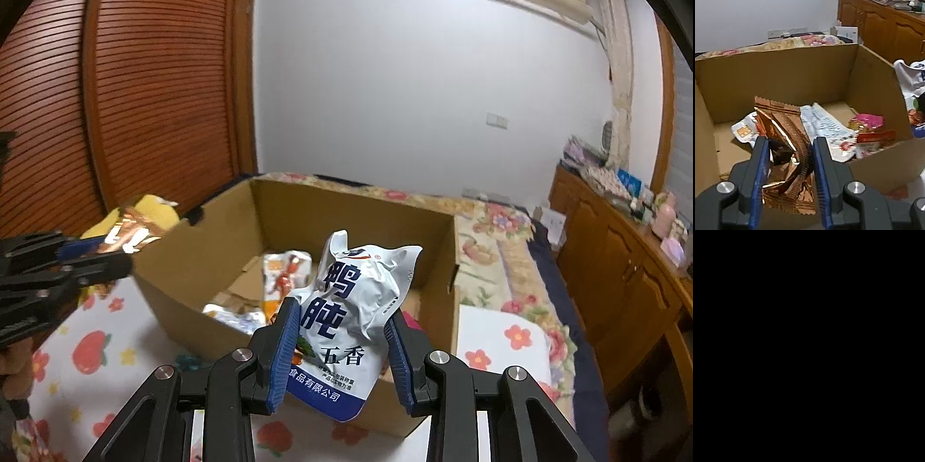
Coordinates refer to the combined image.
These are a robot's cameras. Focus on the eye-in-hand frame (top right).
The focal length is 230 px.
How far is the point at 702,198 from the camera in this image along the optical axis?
6.8 centimetres

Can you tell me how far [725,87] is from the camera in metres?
0.346

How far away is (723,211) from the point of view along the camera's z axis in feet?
0.227

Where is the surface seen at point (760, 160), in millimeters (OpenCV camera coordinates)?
(-21, 20, 95)

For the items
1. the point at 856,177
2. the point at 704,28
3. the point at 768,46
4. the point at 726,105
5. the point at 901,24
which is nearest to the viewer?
the point at 856,177

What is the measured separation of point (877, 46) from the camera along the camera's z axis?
6.022 ft

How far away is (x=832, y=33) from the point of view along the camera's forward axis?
6.911ft

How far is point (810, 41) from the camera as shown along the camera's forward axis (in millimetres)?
1376

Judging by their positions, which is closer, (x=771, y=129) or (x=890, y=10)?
(x=771, y=129)

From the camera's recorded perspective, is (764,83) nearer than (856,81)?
Yes

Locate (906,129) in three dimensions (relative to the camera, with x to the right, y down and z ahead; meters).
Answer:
(0.146, 0.025, 0.325)

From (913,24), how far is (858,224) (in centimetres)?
166.4

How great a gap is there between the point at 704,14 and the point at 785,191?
6.500 feet

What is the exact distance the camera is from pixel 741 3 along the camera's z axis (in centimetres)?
174.7

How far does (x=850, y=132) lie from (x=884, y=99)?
8.1 centimetres

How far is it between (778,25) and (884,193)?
202.8 cm

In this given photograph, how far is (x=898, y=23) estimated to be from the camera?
154.0cm
